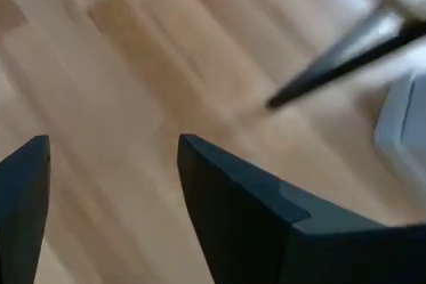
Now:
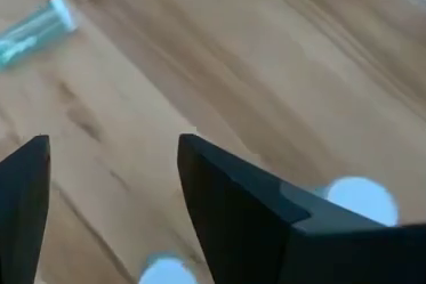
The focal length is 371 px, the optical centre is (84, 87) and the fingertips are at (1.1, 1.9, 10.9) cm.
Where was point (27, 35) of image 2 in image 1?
out of view
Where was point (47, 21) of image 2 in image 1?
out of view
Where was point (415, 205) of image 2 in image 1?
out of view
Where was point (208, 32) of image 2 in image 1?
[87, 168]
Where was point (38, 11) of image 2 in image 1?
out of view
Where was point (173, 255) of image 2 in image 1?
out of view
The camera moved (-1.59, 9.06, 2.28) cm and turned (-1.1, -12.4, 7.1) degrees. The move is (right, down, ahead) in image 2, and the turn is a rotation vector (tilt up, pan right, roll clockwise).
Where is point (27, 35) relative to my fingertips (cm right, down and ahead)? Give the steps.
Match in image 1: out of view, so can't triangulate
Depth by eye ≈ 27.0 cm
Right of the camera = (x - centre x) · depth / focal length = (27 - 84) · 27.0 / 371 = -4.1 cm
Down from the camera = (y - centre y) · depth / focal length = (35 - 87) · 27.0 / 371 = -3.8 cm
Offset = (right, down, depth) - fingertips = (-4.1, -3.8, 27.0) - (1.1, 1.9, 10.9) = (-5.2, -5.7, 16.1) cm
Between the fingers? no
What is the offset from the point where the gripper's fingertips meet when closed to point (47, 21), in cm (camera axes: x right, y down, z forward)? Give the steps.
Match in image 1: out of view, so can't triangulate
Depth by eye ≈ 26.8 cm
Right of the camera = (x - centre x) · depth / focal length = (47 - 84) · 26.8 / 371 = -2.7 cm
Down from the camera = (y - centre y) · depth / focal length = (21 - 87) · 26.8 / 371 = -4.8 cm
Offset = (right, down, depth) - fingertips = (-2.7, -4.8, 26.8) - (1.1, 1.9, 10.9) = (-3.8, -6.7, 15.9) cm
Between the fingers? no
